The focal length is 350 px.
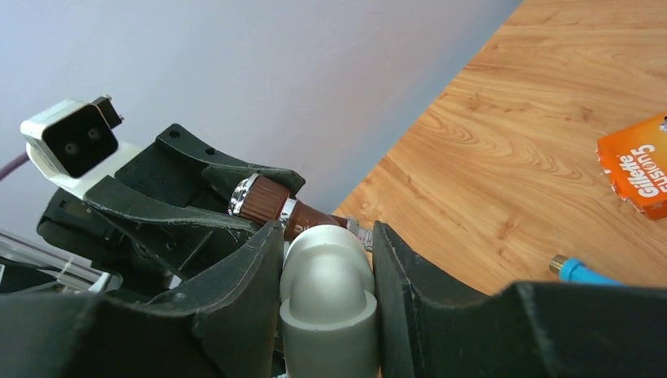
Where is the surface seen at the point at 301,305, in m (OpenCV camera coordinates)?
(-0.011, 0.039, 0.117)

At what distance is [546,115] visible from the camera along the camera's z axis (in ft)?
1.61

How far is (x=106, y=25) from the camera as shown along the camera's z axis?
529mm

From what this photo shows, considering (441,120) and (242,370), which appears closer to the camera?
(242,370)

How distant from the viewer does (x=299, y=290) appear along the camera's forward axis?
0.12 meters

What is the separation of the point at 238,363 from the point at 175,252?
174 mm

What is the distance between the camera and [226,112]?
0.64m

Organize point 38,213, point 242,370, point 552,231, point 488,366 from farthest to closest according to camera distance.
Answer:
point 38,213 > point 552,231 > point 242,370 > point 488,366

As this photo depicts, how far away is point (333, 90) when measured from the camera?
0.68 metres

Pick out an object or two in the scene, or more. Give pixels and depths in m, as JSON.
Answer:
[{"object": "brown faucet", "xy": [266, 199], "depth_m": 0.207}]

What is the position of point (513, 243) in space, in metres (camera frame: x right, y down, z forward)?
(0.217, 0.065, 0.424)

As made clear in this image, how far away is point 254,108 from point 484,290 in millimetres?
484

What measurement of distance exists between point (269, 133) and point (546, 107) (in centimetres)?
46.5

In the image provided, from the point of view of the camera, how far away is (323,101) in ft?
2.25

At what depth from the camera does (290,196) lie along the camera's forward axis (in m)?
0.22

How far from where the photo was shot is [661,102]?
0.39 m

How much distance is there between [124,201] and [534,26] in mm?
690

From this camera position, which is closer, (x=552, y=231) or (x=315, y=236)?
(x=315, y=236)
